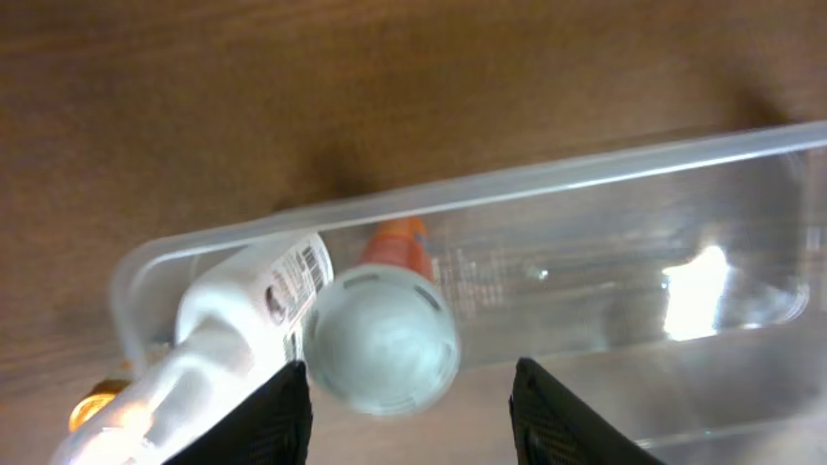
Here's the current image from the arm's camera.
1. I want to know the distance between the gripper fingertips and the container at (627, 260). (in cm) Tell me briefly.
Approximately 18.1 centimetres.
2. Is the white bottle at (248, 302) left or right of the robot hand? Answer in a sentence.
Pretty sure it's left.
3. Ignoring left-right and up-down, how far ahead of the fingers along the gripper's axis is the white bottle at (248, 302), in cm? Tell me briefly.
4.3 centimetres along the approach axis.
